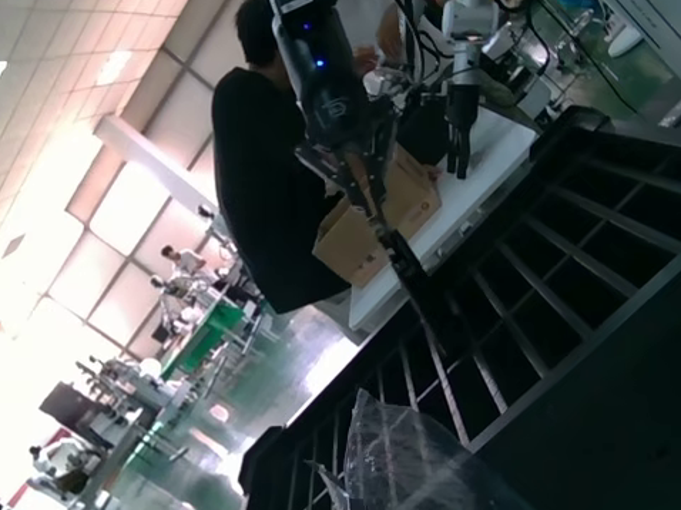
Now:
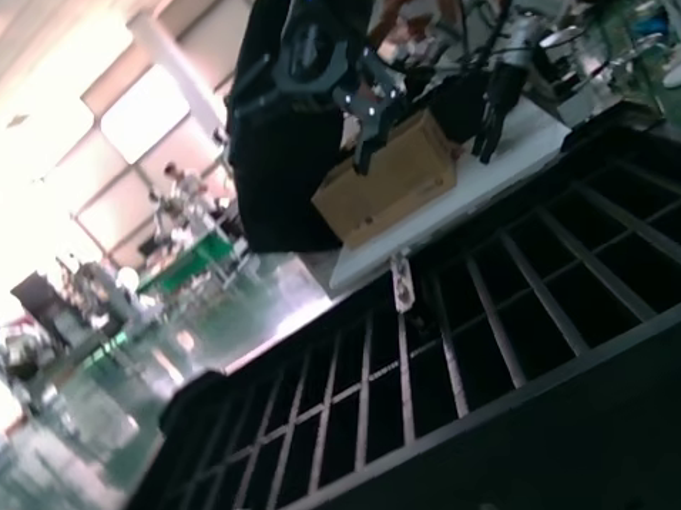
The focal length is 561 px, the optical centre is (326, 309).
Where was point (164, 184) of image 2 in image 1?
[163, 268]
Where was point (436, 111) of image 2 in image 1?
[404, 142]
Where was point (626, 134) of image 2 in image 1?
[581, 133]
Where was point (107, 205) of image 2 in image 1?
[114, 302]
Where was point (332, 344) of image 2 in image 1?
[375, 378]
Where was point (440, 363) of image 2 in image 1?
[474, 373]
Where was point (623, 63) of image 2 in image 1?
[565, 45]
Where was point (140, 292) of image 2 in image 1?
[165, 377]
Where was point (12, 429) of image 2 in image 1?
out of view
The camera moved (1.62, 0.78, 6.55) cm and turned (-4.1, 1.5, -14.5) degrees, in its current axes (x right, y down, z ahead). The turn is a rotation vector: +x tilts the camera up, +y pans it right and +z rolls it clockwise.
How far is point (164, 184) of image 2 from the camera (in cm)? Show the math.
Match in image 1: (163, 268)
Lens distortion: small
Without the rotation = (163, 268) rotated by (4.1, -1.5, 14.5) degrees = (166, 185)
Parallax in x = 166 − 164 = 2 px, too small to triangulate
Estimated depth ≈ 738.9 cm
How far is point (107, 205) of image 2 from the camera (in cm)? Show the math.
Match in image 1: (114, 302)
Lens distortion: small
Without the rotation = (114, 302) rotated by (4.1, -1.5, 14.5) degrees = (109, 206)
Parallax in x = 109 − 107 = 2 px, too small to triangulate
Estimated depth ≈ 742.1 cm
